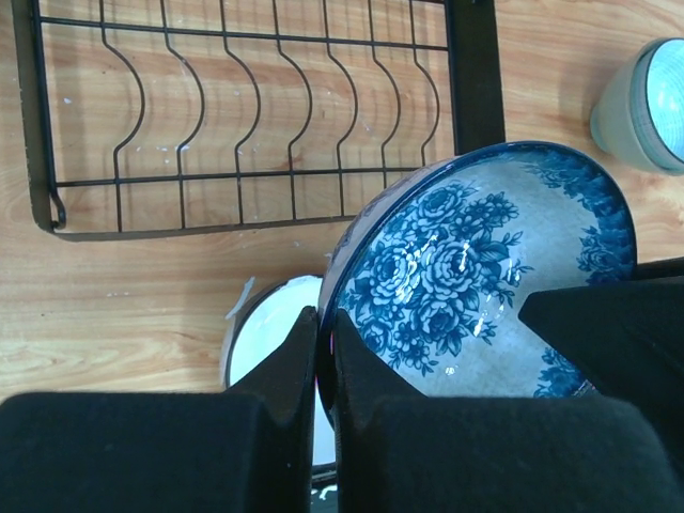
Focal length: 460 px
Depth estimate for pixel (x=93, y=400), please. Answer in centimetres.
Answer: Close to 3.3 centimetres.
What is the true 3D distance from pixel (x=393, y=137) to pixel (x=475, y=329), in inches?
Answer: Roughly 8.3 inches.
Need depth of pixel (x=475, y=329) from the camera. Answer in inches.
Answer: It's 7.3 inches away.
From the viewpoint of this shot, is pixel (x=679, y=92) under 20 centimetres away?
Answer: no
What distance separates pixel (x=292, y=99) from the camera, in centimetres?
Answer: Roughly 32.4 centimetres.
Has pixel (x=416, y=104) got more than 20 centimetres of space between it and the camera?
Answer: yes
